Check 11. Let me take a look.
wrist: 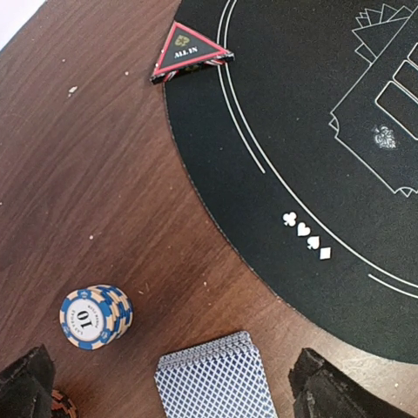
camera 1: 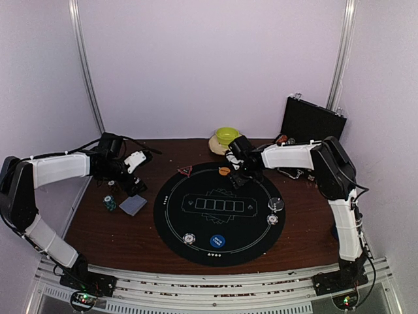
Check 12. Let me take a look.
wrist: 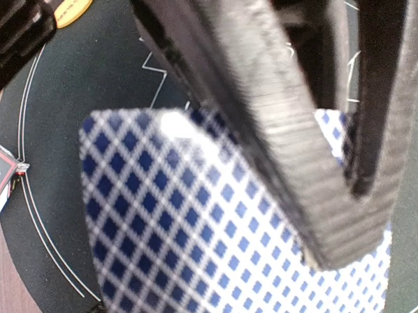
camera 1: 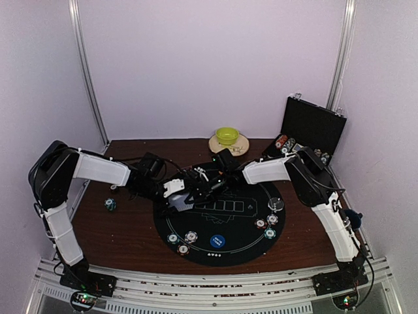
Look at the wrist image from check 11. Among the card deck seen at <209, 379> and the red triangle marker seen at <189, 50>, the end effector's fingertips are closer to the card deck.
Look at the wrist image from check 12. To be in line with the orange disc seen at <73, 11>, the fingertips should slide 0.143 m left.
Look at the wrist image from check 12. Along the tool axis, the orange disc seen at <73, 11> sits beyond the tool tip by 0.127 m.
